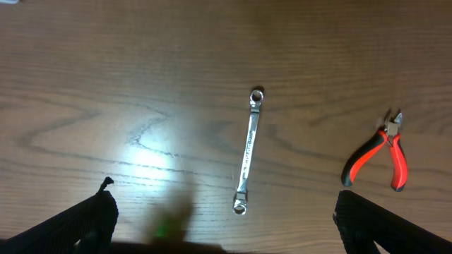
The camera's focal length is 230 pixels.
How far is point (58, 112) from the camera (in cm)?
27.9
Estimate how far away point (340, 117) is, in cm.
28.0
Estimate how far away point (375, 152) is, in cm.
29.3
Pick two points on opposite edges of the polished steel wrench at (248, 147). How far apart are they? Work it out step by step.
True size ≈ 17.0 cm
Endpoints: (238, 214), (257, 89)
Size in the image = √((257 − 238)² + (214 − 89)²) = 126 px
